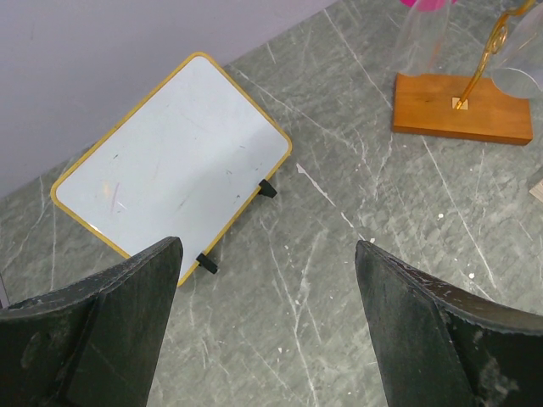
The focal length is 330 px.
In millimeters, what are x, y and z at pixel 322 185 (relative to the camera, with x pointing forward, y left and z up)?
(540, -85, 33)

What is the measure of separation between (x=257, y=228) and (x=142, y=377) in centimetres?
41.3

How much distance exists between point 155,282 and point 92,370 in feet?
0.136

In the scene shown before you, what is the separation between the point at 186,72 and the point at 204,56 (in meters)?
0.040

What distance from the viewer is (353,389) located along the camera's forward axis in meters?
0.421

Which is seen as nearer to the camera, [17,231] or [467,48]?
[17,231]

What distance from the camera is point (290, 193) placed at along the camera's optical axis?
1.771 ft

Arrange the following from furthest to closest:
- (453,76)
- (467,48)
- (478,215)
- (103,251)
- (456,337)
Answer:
1. (467,48)
2. (453,76)
3. (103,251)
4. (478,215)
5. (456,337)

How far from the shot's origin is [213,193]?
493mm

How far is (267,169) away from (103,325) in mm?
454

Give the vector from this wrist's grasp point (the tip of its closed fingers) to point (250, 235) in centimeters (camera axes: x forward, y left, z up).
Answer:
(36.9, 3.2, -2.7)

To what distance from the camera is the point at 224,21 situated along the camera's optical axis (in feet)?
1.946

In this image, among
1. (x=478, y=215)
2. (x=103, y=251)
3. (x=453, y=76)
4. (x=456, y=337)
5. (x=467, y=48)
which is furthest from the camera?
(x=467, y=48)

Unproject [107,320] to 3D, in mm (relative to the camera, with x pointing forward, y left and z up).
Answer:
(86, 43, -30)

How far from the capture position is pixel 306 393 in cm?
42.5

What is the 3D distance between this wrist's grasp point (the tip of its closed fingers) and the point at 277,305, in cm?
34.6

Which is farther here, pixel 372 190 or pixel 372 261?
pixel 372 190

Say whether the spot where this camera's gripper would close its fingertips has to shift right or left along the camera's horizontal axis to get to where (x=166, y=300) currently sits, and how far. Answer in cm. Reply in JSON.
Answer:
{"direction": "left", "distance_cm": 4.3}

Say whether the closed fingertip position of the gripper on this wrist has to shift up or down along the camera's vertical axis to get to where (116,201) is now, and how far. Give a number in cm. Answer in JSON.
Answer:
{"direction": "up", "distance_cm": 2.5}

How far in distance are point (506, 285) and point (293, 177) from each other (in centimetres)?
34.0

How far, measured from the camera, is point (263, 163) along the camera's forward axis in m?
0.525

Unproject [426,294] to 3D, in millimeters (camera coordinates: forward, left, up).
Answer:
(86, -40, -23)

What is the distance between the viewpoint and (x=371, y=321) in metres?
0.129

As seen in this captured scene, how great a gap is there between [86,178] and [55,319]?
41.9 cm

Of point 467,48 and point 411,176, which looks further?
point 467,48

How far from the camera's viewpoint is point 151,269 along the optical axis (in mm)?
116

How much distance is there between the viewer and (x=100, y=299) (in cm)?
8.3
